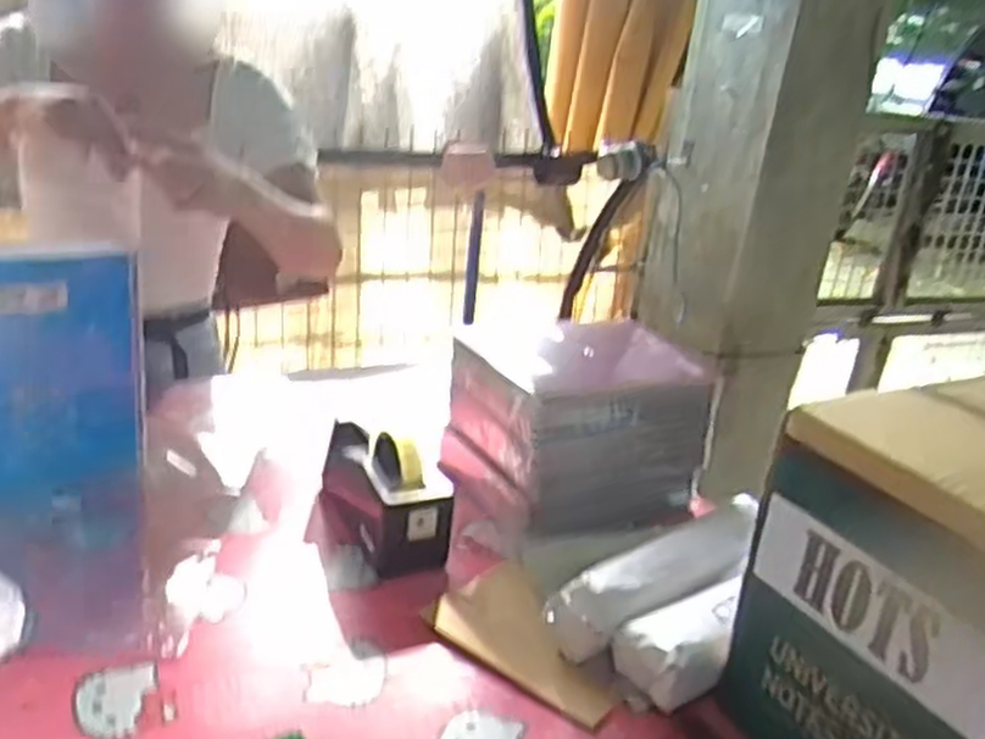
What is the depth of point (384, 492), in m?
0.976
